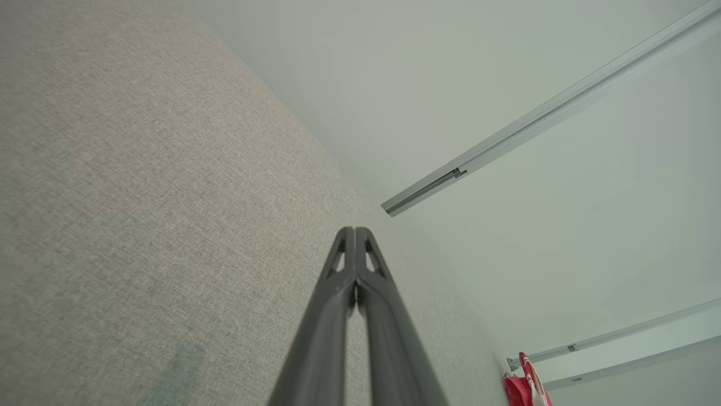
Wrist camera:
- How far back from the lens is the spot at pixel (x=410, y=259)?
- approx. 45.6cm
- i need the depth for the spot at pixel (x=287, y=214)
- approx. 26.7cm
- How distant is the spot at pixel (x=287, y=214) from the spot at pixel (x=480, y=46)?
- approx. 58.9cm
